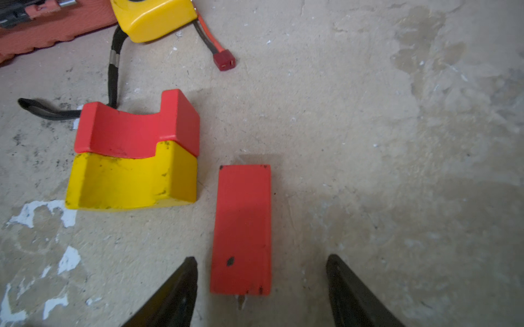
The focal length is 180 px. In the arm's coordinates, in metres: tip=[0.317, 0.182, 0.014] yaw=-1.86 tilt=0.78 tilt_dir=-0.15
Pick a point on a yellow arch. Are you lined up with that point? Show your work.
Yellow arch: at (130, 178)
Going straight down, the gripper lands at: (259, 267)
Offset right in the picture ≈ -0.078 m
Offset up in the picture ≈ 0.045 m
Picture right, in the arm's axes = (cos(yaw), sin(yaw)) = (cos(-1.86), sin(-1.86)) = (-0.285, -0.958)
Picture up, in the arm's axes = (-sin(yaw), cos(yaw)) = (0.958, -0.285)
Move = offset right · picture right + offset up · picture up = -0.078 · (-0.285, -0.958) + 0.045 · (0.958, -0.285) = (0.065, 0.062) m
Goal = tip + move = (0.317, 0.182) + (0.065, 0.062) = (0.382, 0.244) m
Distance to move = √(0.065² + 0.062²) = 0.090 m
Lined up (within 0.02 m)? 0.090 ≥ 0.02, so no
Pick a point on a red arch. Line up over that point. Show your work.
Red arch: at (136, 127)
Going straight down, the gripper lands at: (259, 267)
Offset right in the picture ≈ -0.080 m
Offset up in the picture ≈ 0.076 m
Picture right, in the arm's axes = (cos(yaw), sin(yaw)) = (cos(-1.86), sin(-1.86)) = (-0.285, -0.958)
Picture up, in the arm's axes = (-sin(yaw), cos(yaw)) = (0.958, -0.285)
Move = offset right · picture right + offset up · picture up = -0.080 · (-0.285, -0.958) + 0.076 · (0.958, -0.285) = (0.096, 0.055) m
Goal = tip + move = (0.317, 0.182) + (0.096, 0.055) = (0.413, 0.237) m
Distance to move = √(0.096² + 0.055²) = 0.111 m
Lined up to begin with (within 0.02 m)? 0.111 ≥ 0.02, so no
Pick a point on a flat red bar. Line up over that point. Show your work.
Flat red bar: at (242, 226)
Going straight down, the gripper lands at: (259, 267)
Offset right in the picture ≈ -0.008 m
Offset up in the picture ≈ 0.019 m
Picture right, in the arm's axes = (cos(yaw), sin(yaw)) = (cos(-1.86), sin(-1.86)) = (-0.285, -0.958)
Picture up, in the arm's axes = (-sin(yaw), cos(yaw)) = (0.958, -0.285)
Move = offset right · picture right + offset up · picture up = -0.008 · (-0.285, -0.958) + 0.019 · (0.958, -0.285) = (0.020, 0.002) m
Goal = tip + move = (0.317, 0.182) + (0.020, 0.002) = (0.337, 0.184) m
Distance to move = √(0.020² + 0.002²) = 0.02010 m
Lined up to begin with (within 0.02 m)? 0.02010 ≥ 0.02, so no
